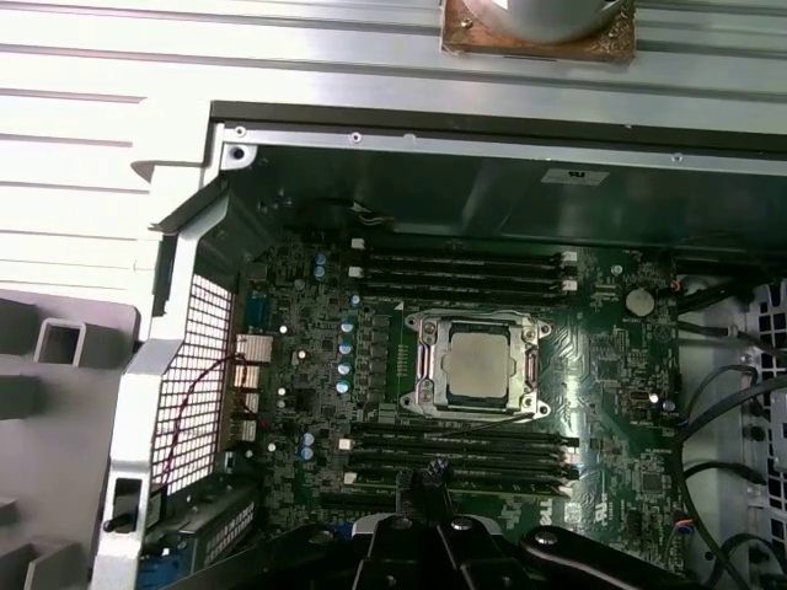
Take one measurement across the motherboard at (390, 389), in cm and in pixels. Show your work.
Real size ≈ 30.0 cm
Endpoints: (235, 379), (675, 408)
Size in the image = sqrt((675 - 235)^2 + (408 - 379)^2) = 441 px
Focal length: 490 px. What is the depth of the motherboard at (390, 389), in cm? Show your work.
Depth = focal length * real size / size in the image = 490 * 30.0 / 441 = 33.3 cm
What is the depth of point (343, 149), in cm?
21.0
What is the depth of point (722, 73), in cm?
38.8
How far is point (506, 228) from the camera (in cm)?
33.4
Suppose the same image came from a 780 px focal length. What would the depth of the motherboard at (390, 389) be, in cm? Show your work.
Depth = focal length * real size / size in the image = 780 * 30.0 / 441 = 53.1 cm
